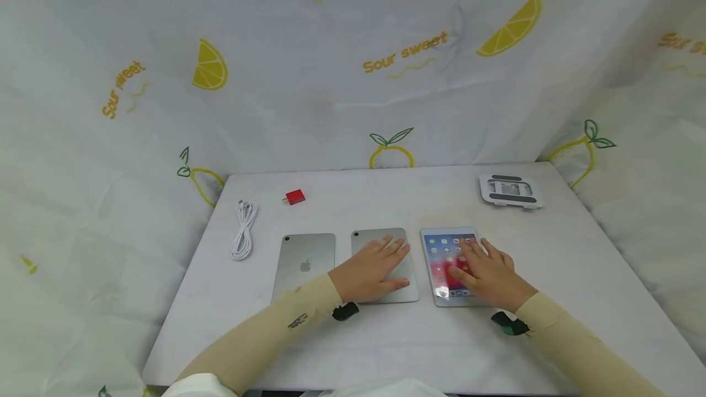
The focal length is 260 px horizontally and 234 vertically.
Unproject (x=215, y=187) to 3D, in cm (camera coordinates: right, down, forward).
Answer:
(-41.2, -4.0, 81.6)

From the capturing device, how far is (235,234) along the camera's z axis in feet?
2.197

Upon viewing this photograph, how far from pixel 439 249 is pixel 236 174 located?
0.629 meters

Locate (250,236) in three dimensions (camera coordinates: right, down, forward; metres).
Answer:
(-0.245, 0.109, 0.662)

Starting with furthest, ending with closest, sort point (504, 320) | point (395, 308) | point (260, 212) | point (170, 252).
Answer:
point (260, 212) > point (170, 252) > point (395, 308) > point (504, 320)

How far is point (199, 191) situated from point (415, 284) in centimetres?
62.3

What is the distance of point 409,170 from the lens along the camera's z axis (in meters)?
0.780

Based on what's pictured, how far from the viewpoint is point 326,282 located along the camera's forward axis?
16.85 inches

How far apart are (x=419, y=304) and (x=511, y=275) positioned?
0.594 feet

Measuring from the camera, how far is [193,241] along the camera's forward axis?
66.8cm

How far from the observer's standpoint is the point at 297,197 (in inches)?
28.98

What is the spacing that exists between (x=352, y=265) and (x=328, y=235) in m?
0.211

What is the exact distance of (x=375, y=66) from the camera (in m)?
0.522

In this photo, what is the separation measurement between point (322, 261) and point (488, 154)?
0.578m

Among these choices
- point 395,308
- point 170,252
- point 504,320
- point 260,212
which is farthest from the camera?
point 260,212

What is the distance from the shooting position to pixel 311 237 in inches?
25.65

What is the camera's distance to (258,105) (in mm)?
631

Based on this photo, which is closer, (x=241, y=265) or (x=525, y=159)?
(x=241, y=265)

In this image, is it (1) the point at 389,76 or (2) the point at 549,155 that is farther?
(2) the point at 549,155

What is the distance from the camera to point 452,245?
0.610m

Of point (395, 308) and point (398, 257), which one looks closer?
point (398, 257)

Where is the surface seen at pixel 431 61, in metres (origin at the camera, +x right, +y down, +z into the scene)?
(0.177, -0.313, 0.532)

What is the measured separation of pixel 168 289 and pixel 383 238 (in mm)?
497
